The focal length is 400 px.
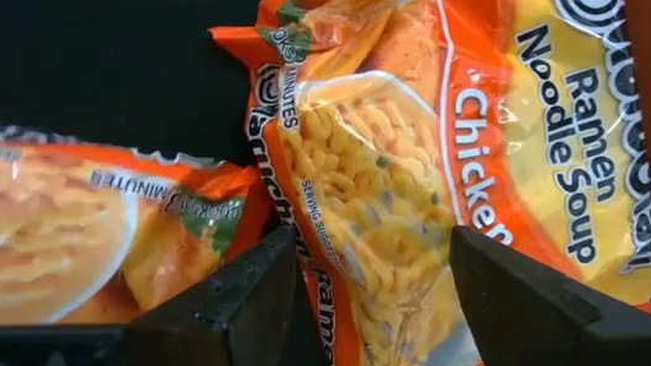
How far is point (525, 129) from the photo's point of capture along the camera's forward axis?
0.355 feet

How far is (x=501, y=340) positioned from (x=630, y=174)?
74mm

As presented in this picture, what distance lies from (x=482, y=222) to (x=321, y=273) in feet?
0.151

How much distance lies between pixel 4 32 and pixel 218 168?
0.065m

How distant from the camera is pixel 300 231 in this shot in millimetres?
106

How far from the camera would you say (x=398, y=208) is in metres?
0.101

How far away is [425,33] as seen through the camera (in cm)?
10.3

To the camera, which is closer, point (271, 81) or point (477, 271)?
point (477, 271)

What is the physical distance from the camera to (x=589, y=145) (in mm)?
112

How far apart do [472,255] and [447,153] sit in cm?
2.7

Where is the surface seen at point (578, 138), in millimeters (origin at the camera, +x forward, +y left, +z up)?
(111, -73, 13)

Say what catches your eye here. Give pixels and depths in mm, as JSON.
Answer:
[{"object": "orange packet", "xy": [458, 183], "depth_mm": 103}]

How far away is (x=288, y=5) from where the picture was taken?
0.109 metres

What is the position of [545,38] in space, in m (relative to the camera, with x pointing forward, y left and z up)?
(0.107, -0.061, 0.040)

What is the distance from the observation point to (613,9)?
0.348 feet

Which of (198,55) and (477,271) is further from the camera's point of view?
(198,55)

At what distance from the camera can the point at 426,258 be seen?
103 mm
